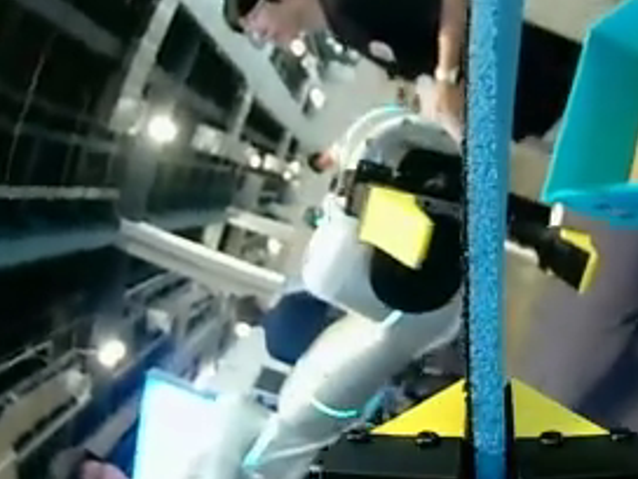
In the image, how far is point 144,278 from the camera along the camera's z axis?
7.385 m

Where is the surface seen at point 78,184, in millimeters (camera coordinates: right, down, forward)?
(-3208, -611, 5890)

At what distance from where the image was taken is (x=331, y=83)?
6.926 meters

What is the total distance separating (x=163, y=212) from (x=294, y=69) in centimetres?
298.7

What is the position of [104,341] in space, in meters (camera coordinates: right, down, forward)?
(-3.278, 1.480, 6.752)

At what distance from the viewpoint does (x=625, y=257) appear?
619 millimetres

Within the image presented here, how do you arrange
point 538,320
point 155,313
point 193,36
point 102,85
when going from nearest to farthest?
point 538,320 < point 102,85 < point 193,36 < point 155,313

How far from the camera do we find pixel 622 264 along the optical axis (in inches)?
24.46

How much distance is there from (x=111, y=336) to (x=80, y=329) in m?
0.581

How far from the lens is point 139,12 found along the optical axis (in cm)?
551.8

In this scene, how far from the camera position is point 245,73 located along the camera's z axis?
7420 millimetres

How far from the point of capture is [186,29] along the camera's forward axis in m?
6.410

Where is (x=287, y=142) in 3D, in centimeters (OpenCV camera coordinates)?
(-52.6, -146.7, 756.6)

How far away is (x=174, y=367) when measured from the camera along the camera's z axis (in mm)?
7430

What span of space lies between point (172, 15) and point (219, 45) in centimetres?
102.1

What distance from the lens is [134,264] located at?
7215 millimetres

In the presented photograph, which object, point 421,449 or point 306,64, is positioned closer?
point 421,449

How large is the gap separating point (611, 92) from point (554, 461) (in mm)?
759

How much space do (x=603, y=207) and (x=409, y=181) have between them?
393 millimetres

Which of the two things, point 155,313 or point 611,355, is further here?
point 155,313

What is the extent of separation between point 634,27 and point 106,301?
7.420 m

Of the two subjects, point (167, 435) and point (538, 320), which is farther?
point (167, 435)

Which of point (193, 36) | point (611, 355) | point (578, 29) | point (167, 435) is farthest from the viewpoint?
point (193, 36)
